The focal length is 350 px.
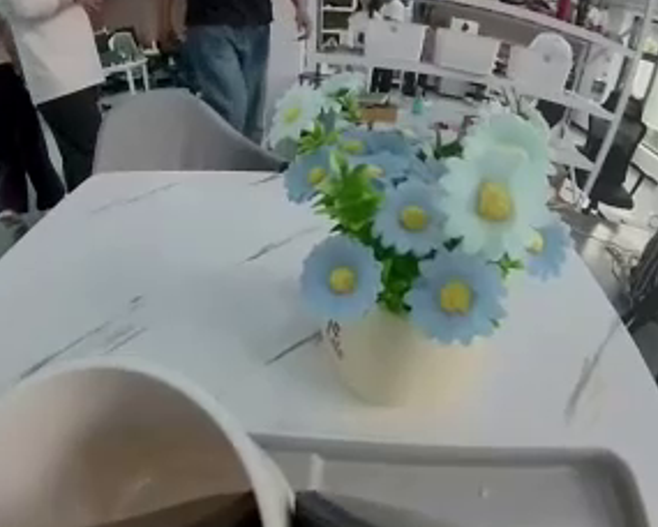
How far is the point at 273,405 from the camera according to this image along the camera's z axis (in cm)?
21.2

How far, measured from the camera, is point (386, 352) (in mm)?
190

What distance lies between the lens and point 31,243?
1.105 ft

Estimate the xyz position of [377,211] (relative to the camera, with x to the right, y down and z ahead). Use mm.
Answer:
(20, -22, 147)

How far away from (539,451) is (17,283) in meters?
0.477

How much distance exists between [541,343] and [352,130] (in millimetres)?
239

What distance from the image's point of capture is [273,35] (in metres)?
1.748

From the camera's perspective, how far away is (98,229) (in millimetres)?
364

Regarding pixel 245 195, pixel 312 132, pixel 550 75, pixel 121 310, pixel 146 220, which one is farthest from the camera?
pixel 550 75

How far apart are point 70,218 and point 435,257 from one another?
0.452m

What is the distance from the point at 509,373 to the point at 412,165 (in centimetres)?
18.3

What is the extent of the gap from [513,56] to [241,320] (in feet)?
7.996

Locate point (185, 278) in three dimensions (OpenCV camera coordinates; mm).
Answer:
(-132, 11, 305)

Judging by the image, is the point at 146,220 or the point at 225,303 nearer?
the point at 225,303

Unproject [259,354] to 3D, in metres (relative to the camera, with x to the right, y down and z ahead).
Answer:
(-0.050, 0.066, 0.245)

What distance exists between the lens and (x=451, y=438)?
204 mm

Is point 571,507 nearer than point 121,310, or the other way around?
point 571,507

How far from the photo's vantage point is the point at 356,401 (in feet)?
0.724

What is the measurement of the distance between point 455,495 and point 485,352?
0.130 meters

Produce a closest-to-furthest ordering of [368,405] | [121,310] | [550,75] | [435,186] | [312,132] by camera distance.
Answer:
[435,186], [312,132], [368,405], [121,310], [550,75]

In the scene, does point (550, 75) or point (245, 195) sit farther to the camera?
point (550, 75)

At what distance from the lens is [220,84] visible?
135.2 cm

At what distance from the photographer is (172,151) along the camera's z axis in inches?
31.10
